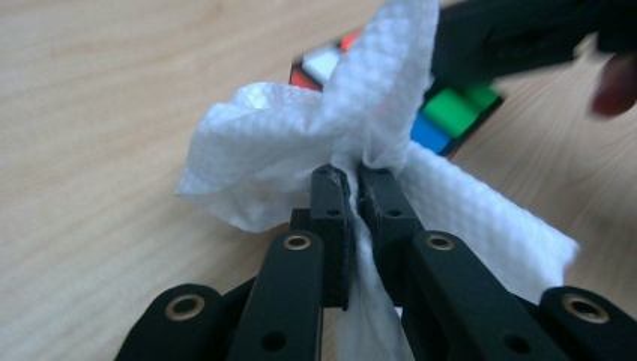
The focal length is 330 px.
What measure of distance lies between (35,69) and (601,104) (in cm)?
24.6

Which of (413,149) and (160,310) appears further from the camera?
(413,149)

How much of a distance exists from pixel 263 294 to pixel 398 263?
1.35 inches

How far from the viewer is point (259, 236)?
0.13m

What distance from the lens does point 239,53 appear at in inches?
7.35

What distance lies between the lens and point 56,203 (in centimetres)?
12.3

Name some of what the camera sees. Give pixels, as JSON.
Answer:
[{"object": "bunched white wipe", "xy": [314, 143]}]

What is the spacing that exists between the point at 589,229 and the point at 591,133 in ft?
0.26

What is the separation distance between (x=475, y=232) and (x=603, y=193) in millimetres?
152

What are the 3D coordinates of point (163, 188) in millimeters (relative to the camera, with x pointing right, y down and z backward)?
(-64, 3, -134)

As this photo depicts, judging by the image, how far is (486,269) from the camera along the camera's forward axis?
6.0cm

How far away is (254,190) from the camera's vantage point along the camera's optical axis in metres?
0.10

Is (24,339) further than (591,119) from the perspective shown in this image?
No

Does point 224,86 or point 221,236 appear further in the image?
point 224,86

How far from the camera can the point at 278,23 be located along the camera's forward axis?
0.21 meters

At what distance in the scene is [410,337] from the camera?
6.8 centimetres

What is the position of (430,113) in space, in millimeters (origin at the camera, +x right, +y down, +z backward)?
(36, -22, -105)

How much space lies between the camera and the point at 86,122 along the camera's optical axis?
14.4cm
